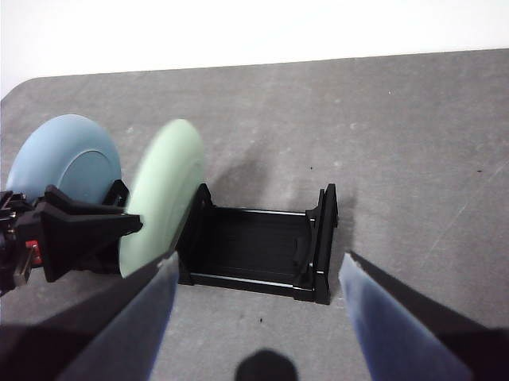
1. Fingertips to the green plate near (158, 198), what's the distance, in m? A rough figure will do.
Measured at the fingertips, my distance to the green plate near (158, 198) is 0.22 m.
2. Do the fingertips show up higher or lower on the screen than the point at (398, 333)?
The fingertips are higher in the photo.
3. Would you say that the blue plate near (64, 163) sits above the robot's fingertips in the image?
Yes.
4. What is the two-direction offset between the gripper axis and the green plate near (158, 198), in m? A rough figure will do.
The alignment correction needed for the green plate near (158, 198) in the gripper's own frame is 0.09 m to the left and 0.05 m down.
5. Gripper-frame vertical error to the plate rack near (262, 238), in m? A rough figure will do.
The up/down move of the end effector in its own frame that lines it up with the plate rack near (262, 238) is 0.16 m down.
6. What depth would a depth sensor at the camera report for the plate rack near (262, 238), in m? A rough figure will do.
The range from the camera to the plate rack near (262, 238) is 0.48 m.
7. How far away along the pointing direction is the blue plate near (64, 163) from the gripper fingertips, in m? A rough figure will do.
Depth-wise, along the approach, the blue plate near (64, 163) lies in front of the fingers by 0.26 m.
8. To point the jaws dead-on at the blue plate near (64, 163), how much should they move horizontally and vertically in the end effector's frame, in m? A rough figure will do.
The sideways and vertical offset from the gripper's axis to the blue plate near (64, 163) is 0.21 m to the left and 0.04 m down.
